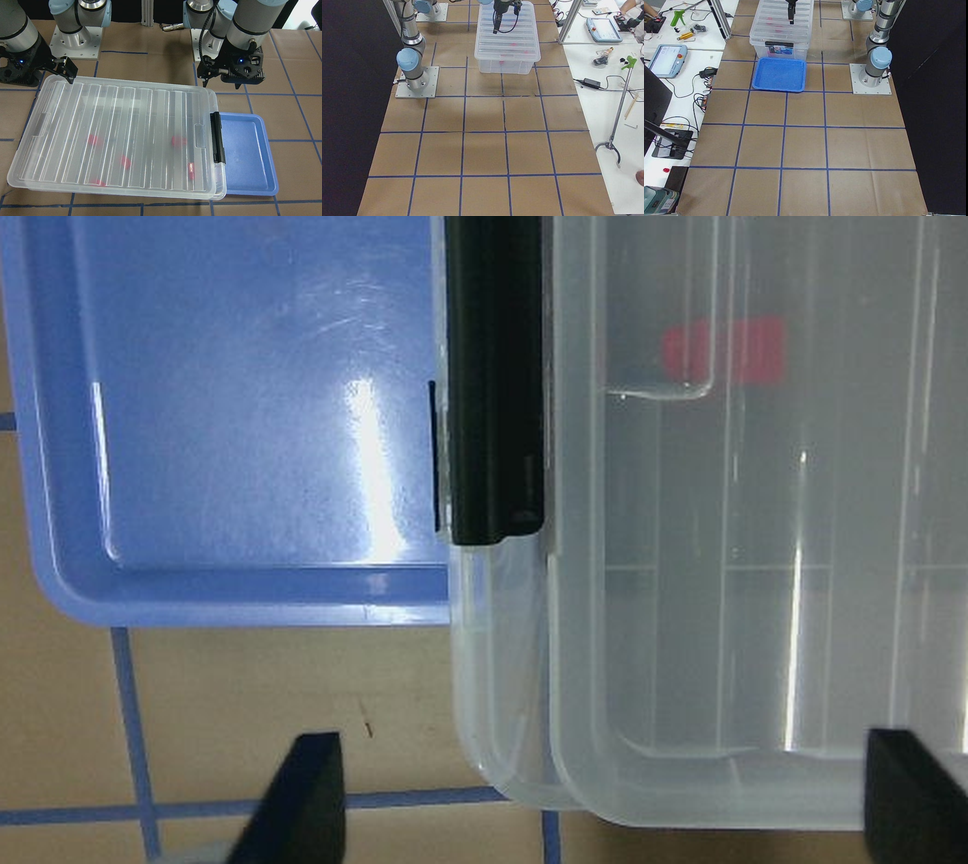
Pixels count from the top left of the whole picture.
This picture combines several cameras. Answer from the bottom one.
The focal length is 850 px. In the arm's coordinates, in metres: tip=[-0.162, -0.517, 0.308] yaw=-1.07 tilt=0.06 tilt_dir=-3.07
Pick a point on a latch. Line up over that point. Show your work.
Latch: pixel (493, 261)
Where the gripper would land: (580, 447)
Error right in the image ≈ -0.031 m
Error up in the image ≈ 0.092 m
Image right, in the arm's axes = (cos(yaw), sin(yaw)) = (cos(-1.07), sin(-1.07)) = (0.480, -0.877)
Image up, in the arm's axes = (-sin(yaw), cos(yaw)) = (0.877, 0.480)
Move = error right · image right + error up · image up = -0.031 · (0.480, -0.877) + 0.092 · (0.877, 0.480) = (0.066, 0.071) m
Goal = tip + move = (-0.162, -0.517) + (0.066, 0.071) = (-0.096, -0.446) m
Length of the move = √(0.066² + 0.071²) = 0.097 m
Lined up before moving (within 0.02 m)? 0.097 ≥ 0.02, so no
